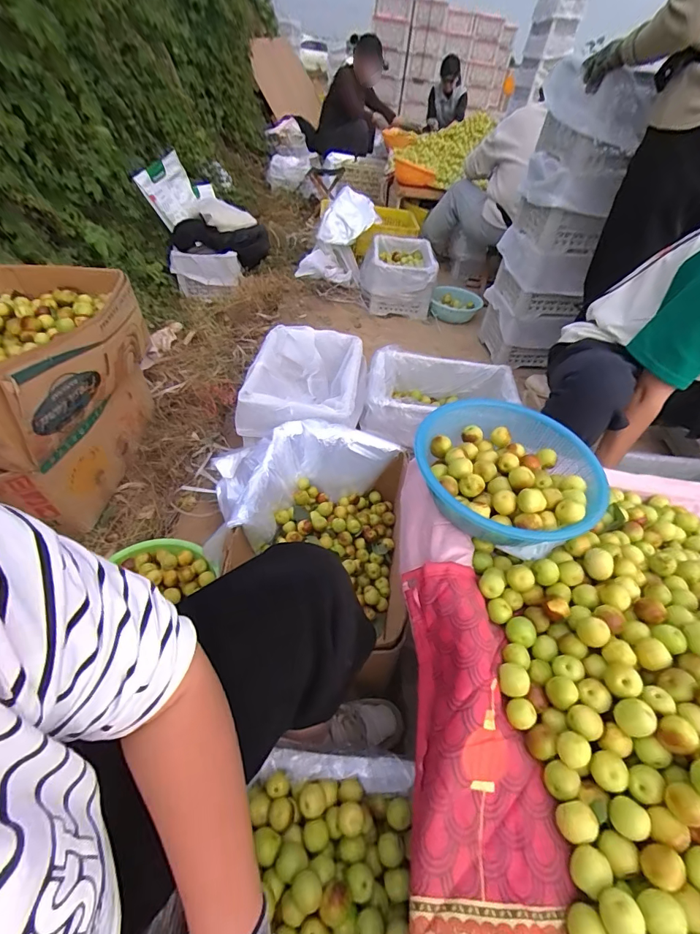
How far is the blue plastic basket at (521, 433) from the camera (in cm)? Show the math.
Edges: (420, 473), (605, 473)
Actual size ≈ 28.6 cm
Apparent size = 605 - 420 = 185 px
Focal length ≈ 430 px
Depth = focal length × actual size / apparent size = 430 × 28.6 / 185 = 66.5 cm
